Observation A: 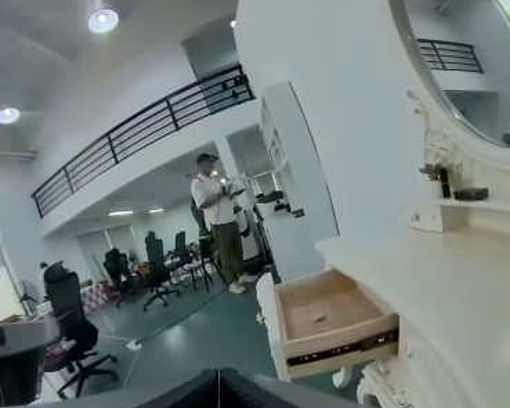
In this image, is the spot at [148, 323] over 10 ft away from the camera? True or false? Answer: false
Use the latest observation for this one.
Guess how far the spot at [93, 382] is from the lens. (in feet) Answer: 3.3 ft
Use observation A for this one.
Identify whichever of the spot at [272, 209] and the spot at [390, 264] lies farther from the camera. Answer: the spot at [272, 209]
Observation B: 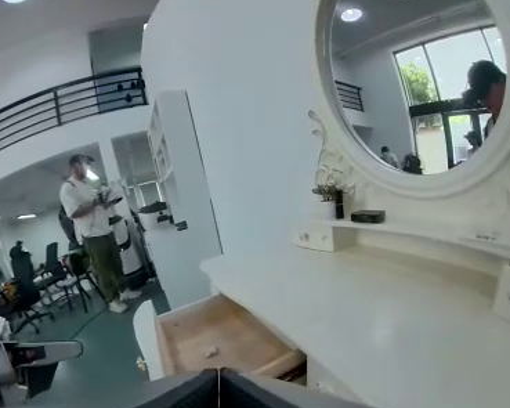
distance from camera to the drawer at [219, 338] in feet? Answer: 1.4 ft
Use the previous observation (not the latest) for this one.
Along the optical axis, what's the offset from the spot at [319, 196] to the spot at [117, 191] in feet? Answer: 7.3 ft
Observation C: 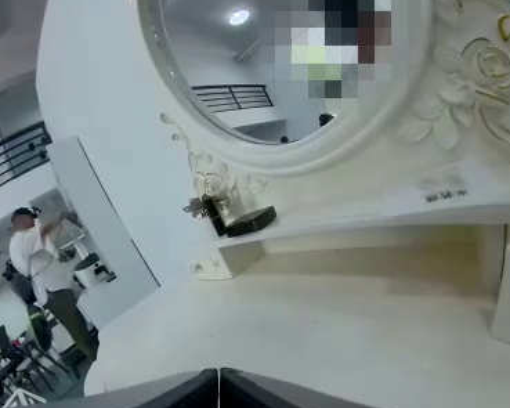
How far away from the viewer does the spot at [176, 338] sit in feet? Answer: 0.9 ft
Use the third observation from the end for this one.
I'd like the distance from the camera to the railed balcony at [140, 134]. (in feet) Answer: 13.2 ft
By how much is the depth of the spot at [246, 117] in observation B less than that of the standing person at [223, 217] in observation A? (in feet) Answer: 4.6 ft
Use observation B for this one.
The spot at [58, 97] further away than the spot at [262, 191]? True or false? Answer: true
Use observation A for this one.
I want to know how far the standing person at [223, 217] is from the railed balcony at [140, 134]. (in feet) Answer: 9.9 ft
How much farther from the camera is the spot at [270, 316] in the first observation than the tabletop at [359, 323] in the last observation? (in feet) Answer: 0.8 ft
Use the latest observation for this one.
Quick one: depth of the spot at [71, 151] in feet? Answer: 4.2 ft
